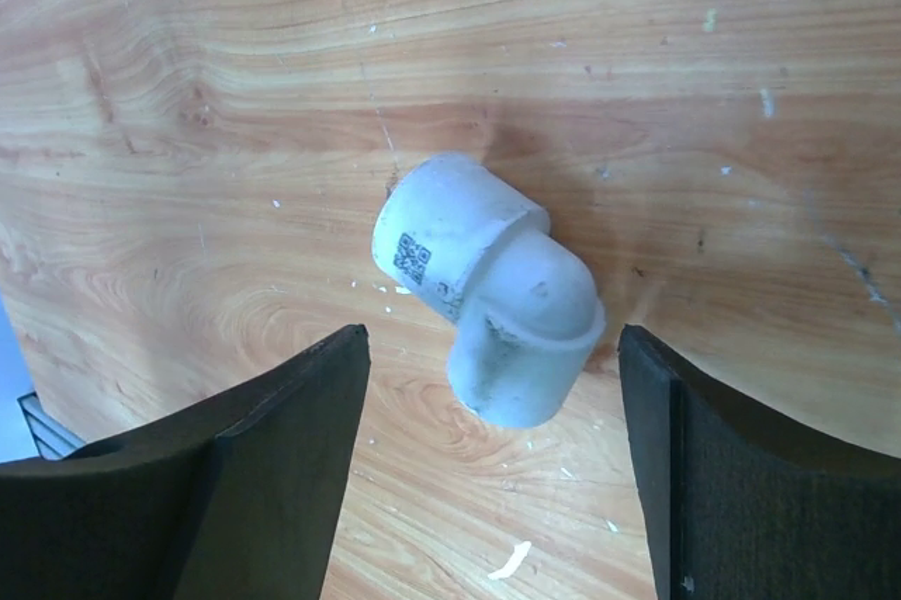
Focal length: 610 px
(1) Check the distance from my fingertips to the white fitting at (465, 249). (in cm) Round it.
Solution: About 3 cm.
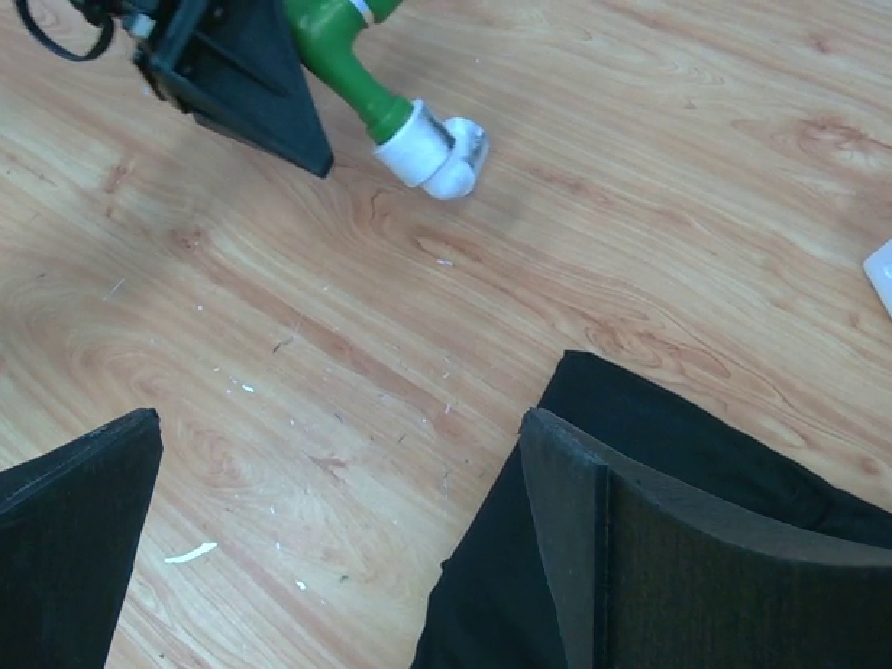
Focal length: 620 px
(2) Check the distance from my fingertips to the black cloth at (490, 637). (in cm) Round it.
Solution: About 22 cm.
